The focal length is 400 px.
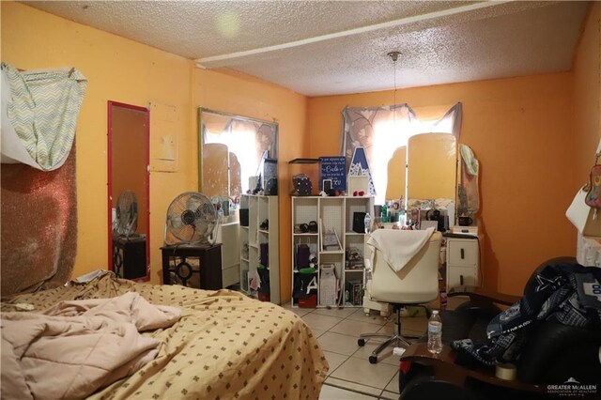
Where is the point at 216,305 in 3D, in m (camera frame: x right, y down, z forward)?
(-0.46, 0.57, 2.19)

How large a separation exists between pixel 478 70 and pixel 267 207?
2.50 meters

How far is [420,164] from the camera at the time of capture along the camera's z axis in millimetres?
4430

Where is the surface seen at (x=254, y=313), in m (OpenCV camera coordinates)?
(-0.24, 0.58, 2.07)

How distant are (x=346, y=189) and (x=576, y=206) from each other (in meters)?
2.75

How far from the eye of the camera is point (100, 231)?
2.80m

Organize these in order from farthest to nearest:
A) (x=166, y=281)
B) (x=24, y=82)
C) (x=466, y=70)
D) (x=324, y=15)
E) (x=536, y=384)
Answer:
1. (x=466, y=70)
2. (x=166, y=281)
3. (x=324, y=15)
4. (x=24, y=82)
5. (x=536, y=384)

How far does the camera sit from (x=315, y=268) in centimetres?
446

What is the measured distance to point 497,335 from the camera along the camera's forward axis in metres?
1.76

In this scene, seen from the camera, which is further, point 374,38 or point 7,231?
point 374,38

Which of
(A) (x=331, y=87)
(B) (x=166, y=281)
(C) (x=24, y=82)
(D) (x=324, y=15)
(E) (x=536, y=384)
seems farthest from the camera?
(A) (x=331, y=87)

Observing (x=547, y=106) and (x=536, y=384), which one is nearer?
(x=536, y=384)

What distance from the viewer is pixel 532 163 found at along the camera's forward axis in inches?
162

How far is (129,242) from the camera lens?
9.77 ft

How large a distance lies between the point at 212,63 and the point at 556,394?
10.6 ft

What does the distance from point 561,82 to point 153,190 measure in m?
3.94

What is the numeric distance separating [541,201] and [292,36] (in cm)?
301

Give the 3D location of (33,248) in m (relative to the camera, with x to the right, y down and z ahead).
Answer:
(-1.51, 0.27, 2.28)

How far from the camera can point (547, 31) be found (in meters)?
2.90

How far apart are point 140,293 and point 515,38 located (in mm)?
3189

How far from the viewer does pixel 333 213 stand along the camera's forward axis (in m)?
4.65

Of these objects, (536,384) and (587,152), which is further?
(587,152)

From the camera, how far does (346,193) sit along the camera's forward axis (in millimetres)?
4605
